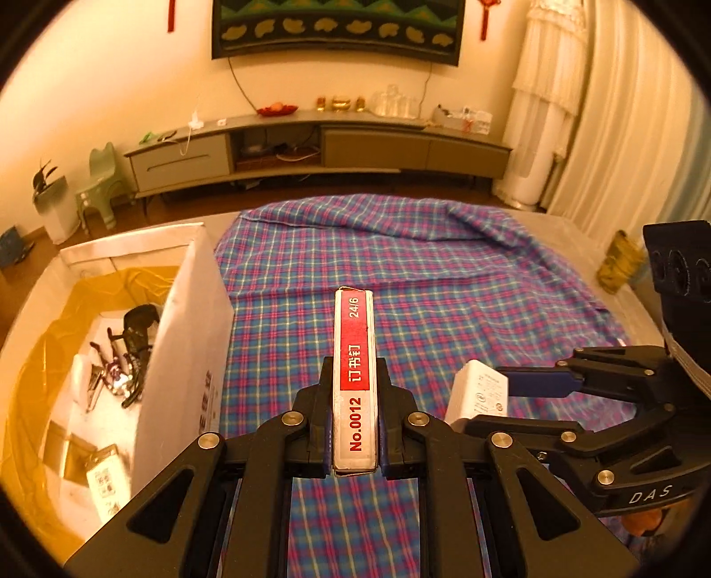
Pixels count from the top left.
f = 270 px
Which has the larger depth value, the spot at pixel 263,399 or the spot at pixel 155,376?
spot at pixel 263,399
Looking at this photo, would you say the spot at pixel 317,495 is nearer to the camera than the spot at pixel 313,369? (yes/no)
yes
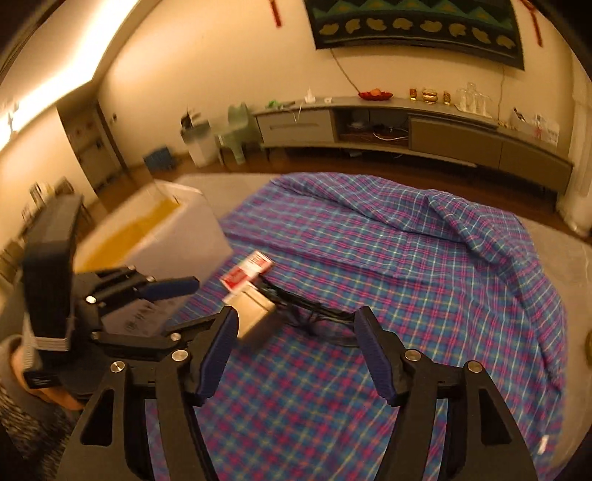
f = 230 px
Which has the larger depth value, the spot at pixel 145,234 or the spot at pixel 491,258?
spot at pixel 145,234
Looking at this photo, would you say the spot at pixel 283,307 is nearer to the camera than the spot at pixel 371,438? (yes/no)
no
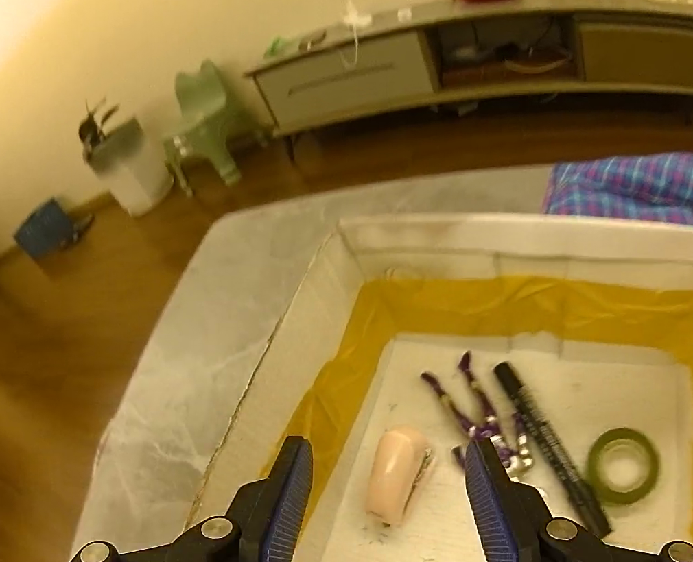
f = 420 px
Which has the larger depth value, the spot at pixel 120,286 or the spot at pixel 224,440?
spot at pixel 120,286
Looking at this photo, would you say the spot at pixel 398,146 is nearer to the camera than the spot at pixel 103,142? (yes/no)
yes
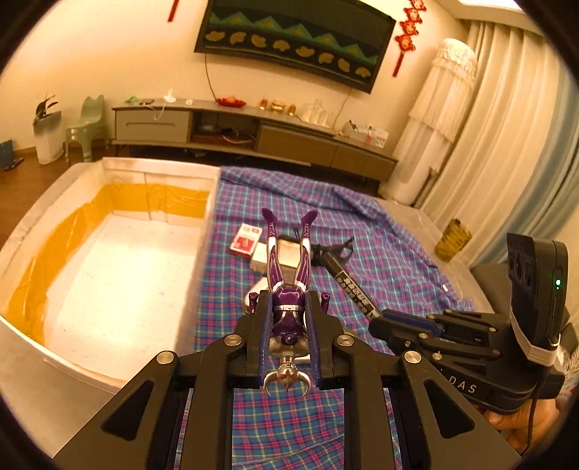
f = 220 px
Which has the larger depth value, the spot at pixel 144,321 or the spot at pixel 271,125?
spot at pixel 271,125
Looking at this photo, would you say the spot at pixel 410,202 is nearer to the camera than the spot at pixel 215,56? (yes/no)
no
